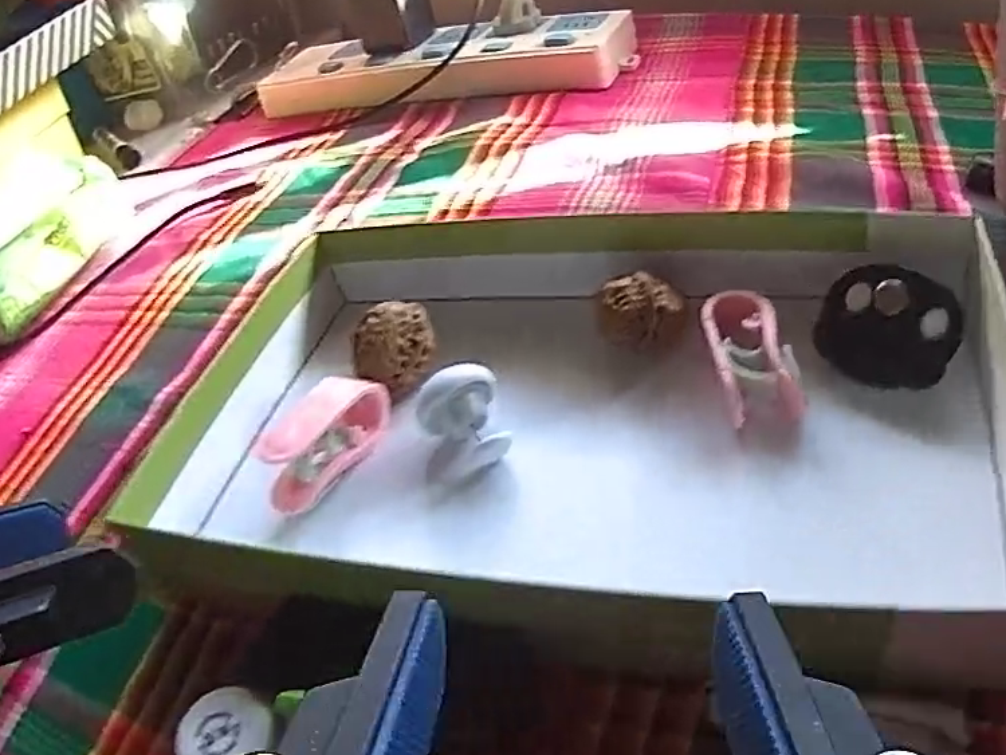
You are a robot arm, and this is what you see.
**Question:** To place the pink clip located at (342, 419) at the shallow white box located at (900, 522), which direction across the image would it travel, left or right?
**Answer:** right

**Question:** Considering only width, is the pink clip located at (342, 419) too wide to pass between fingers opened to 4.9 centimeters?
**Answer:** No.

